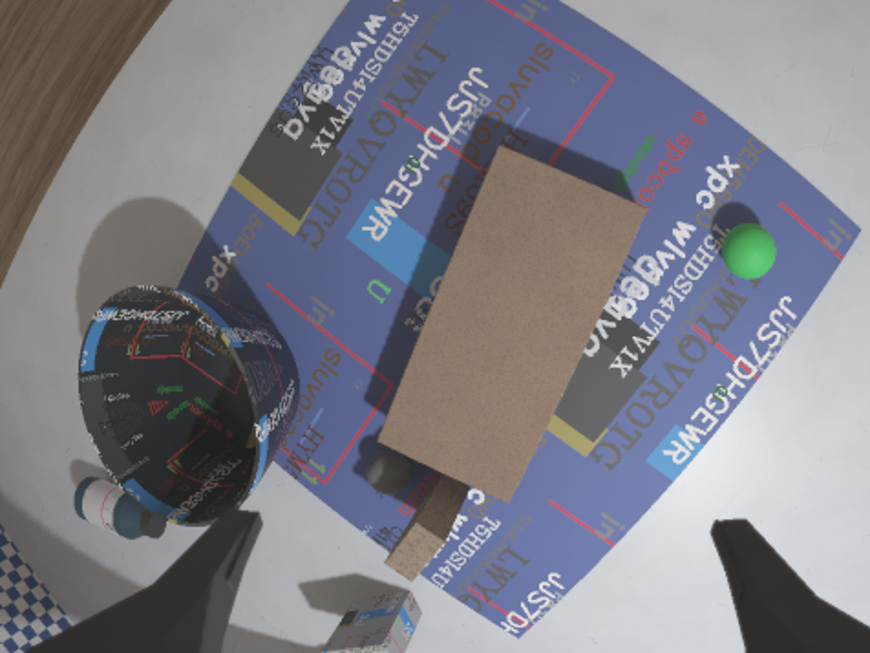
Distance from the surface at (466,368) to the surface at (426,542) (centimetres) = 12.3
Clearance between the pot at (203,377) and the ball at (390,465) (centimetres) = 7.0
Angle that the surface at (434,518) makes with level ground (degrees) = 90
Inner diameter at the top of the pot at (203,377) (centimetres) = 17.9
